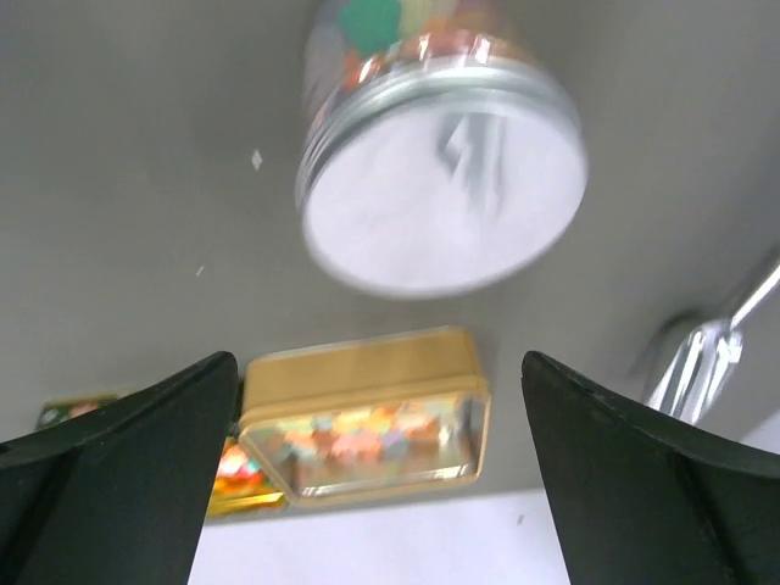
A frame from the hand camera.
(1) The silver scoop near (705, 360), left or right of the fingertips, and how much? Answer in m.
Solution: right by 0.262
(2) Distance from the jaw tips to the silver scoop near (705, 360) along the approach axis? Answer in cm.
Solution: 12.8
